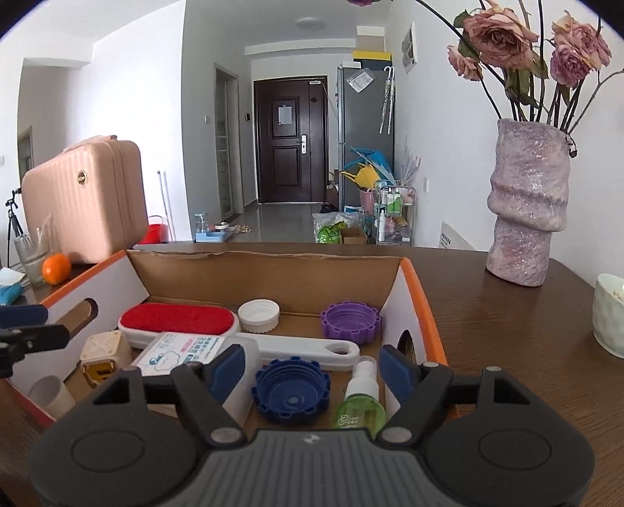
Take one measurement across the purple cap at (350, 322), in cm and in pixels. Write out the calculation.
True span: about 5.5 cm
Edges: (320, 315), (380, 329)
Span in pixels = sqrt((380 - 320)^2 + (329 - 315)^2) = 62 px
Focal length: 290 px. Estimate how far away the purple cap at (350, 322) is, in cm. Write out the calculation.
Depth = focal length * true span / span in pixels = 290 * 5.5 / 62 = 25.7 cm
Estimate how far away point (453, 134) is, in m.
1.111
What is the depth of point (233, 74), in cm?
307.0
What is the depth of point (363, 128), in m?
2.527
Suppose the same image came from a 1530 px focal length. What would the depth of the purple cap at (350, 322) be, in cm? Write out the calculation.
Depth = focal length * true span / span in pixels = 1530 * 5.5 / 62 = 135.7 cm
